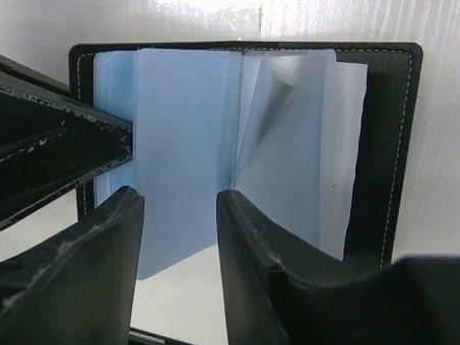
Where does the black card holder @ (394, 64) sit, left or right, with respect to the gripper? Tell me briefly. I'd say right.
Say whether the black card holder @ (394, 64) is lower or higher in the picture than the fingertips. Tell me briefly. The black card holder @ (394, 64) is higher in the picture.
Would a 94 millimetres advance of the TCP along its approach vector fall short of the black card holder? Nope.
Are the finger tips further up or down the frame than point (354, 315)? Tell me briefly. The finger tips are further up in the frame.
